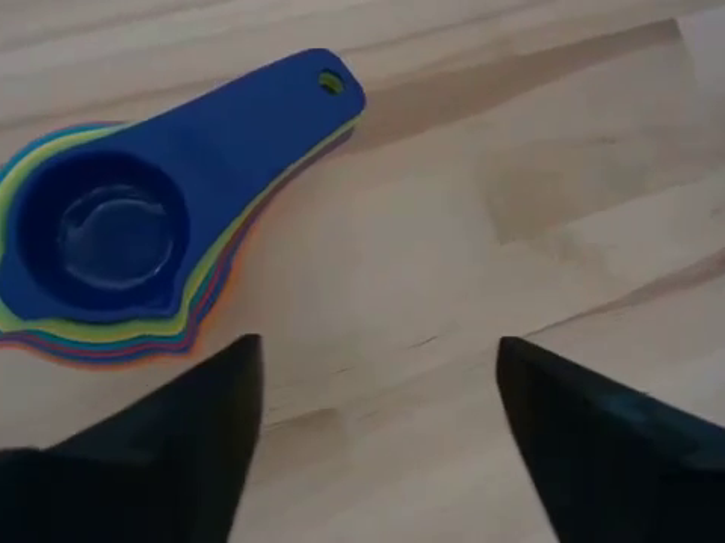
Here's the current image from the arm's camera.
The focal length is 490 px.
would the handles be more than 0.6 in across yes
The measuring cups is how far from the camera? about 6.2 in
